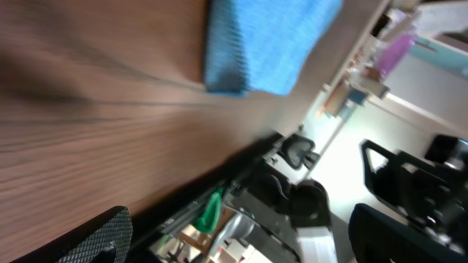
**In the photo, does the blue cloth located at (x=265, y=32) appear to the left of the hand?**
Nope.

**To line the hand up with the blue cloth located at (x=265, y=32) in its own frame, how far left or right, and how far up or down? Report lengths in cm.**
2.7 centimeters to the right, 5.9 centimeters up.

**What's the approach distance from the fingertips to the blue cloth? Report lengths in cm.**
16.0 centimeters.

